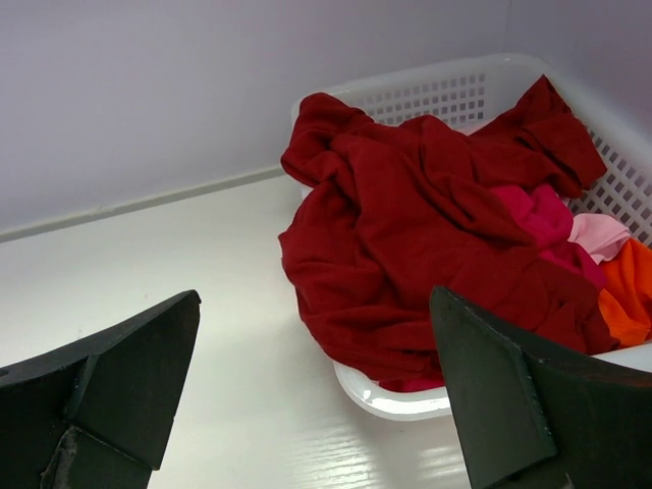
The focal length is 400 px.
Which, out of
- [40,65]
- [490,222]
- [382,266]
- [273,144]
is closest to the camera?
[382,266]

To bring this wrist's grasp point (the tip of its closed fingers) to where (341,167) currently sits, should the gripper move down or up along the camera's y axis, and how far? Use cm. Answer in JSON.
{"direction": "up", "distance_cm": 7.9}

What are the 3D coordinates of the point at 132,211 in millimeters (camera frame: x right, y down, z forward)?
(-255, -47, 523)

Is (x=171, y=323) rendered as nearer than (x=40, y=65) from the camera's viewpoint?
Yes

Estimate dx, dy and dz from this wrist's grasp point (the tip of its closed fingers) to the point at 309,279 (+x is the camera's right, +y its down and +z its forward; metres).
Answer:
(-0.006, 0.001, 0.099)

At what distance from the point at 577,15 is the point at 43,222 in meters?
0.661

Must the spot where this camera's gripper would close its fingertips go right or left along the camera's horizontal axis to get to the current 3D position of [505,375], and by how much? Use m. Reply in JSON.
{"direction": "right", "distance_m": 0.045}

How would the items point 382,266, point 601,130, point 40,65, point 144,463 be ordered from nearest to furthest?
1. point 144,463
2. point 382,266
3. point 601,130
4. point 40,65

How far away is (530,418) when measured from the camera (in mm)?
78

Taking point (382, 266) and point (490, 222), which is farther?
point (490, 222)

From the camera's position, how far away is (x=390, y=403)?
0.202 metres

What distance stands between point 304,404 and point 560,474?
0.872ft

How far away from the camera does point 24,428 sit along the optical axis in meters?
0.066

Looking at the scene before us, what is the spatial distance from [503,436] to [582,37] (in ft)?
1.281

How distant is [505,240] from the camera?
11.00 inches

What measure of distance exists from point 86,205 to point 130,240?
12.3 cm

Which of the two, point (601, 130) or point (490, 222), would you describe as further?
point (601, 130)

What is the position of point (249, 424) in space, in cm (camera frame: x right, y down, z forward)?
(-6.1, 13.7, 31.1)

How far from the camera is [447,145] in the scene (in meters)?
0.307

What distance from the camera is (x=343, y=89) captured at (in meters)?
0.430

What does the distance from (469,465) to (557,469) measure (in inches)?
1.96

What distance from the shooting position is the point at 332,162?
31.1 centimetres

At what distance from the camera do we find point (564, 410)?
6.6 centimetres

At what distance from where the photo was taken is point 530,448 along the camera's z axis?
0.078 m

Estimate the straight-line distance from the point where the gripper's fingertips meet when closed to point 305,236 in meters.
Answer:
0.127

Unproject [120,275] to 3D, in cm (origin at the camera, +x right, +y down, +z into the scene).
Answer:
(-22.9, 3.1, 44.3)

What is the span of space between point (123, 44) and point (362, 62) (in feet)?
0.842
